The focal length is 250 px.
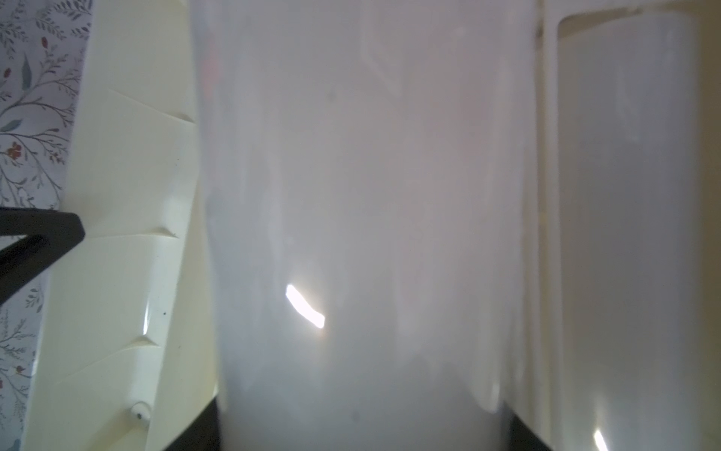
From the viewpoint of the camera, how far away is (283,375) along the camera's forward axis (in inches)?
3.62

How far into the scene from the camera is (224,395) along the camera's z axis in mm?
76

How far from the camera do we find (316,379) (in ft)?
0.300

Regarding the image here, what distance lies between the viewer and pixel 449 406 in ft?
0.234

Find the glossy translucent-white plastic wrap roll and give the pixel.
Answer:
(370,194)

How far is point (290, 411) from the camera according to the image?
6.8 centimetres

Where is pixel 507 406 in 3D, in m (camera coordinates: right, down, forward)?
(0.040, 0.046, 0.067)

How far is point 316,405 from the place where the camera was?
0.080 meters

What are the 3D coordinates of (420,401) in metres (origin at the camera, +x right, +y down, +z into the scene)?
(0.018, 0.049, 0.073)

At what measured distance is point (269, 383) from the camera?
0.282 feet

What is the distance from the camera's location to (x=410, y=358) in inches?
5.52
